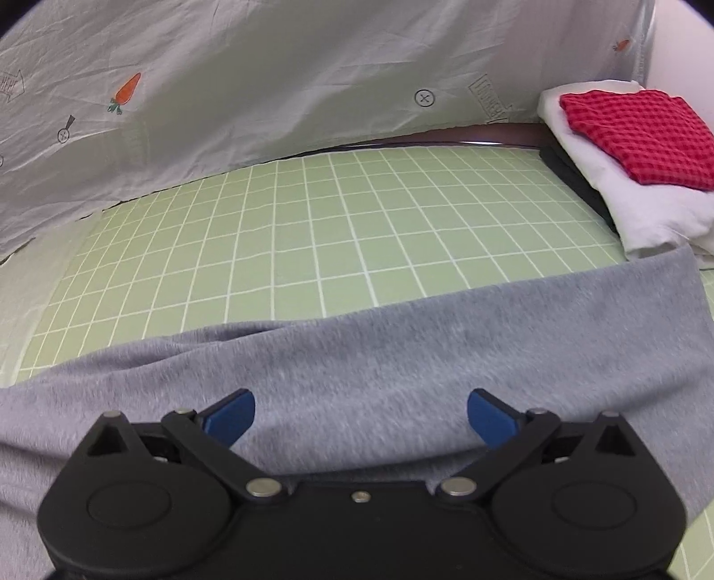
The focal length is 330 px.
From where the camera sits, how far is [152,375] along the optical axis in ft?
0.620

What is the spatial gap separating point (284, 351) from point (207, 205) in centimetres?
27.1

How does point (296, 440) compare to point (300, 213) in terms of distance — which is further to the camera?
point (300, 213)

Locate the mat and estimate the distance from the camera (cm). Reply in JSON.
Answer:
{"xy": [312, 223], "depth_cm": 32.3}

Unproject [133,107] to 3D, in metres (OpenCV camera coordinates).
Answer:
(-0.334, -0.294, 0.327)

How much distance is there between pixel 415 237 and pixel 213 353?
202 mm

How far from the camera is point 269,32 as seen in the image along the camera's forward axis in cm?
30.6

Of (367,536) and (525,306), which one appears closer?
(367,536)

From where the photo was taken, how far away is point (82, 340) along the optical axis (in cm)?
22.6

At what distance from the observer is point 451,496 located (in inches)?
2.08

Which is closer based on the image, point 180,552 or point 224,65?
point 180,552

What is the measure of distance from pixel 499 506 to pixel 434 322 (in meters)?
0.169

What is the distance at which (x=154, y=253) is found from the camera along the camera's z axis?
30.7 cm

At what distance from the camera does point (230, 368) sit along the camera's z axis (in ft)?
0.637

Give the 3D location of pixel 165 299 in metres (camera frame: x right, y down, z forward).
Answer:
(-0.176, -0.010, 0.257)

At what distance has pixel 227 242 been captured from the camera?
12.19 inches

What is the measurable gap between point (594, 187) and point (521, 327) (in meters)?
0.259

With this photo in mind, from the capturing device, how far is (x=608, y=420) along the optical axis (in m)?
0.072
